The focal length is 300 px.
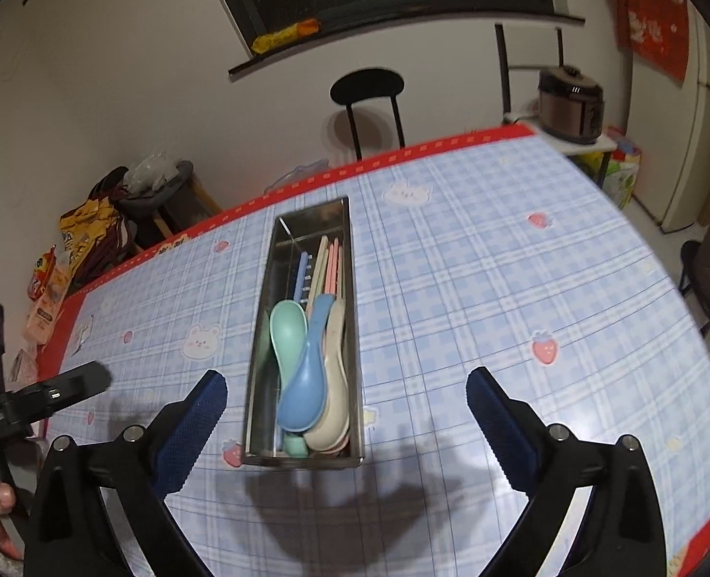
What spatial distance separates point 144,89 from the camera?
759 mm

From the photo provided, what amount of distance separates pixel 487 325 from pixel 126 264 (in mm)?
712

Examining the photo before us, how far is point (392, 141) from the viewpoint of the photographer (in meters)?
1.14

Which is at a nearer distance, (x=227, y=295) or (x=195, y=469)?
(x=195, y=469)

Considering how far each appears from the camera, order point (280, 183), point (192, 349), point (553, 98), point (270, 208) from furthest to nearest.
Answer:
point (280, 183)
point (553, 98)
point (270, 208)
point (192, 349)

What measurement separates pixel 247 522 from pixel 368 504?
0.11 metres

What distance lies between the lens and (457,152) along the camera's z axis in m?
0.41

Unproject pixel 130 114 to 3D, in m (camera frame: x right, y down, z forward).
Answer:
(-0.930, -0.729, 0.814)

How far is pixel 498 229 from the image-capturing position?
304 mm

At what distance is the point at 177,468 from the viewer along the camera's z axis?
0.211ft

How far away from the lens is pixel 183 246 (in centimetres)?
48.1

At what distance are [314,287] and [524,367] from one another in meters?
0.23

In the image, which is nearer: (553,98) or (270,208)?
(270,208)

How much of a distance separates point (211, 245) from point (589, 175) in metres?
1.54

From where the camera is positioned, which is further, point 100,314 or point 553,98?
point 553,98

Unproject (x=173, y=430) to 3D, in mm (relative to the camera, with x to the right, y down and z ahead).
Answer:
(-52, 42, 68)

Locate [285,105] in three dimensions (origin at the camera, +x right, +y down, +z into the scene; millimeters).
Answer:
(-262, -702, 968)

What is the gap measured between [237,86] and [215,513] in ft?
4.01

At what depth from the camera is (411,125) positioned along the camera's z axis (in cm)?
110.3

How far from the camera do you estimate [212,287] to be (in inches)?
15.14

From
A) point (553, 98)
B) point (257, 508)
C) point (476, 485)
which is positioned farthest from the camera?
point (553, 98)

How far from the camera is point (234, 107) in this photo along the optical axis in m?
0.93

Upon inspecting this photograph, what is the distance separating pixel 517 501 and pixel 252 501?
0.22 meters
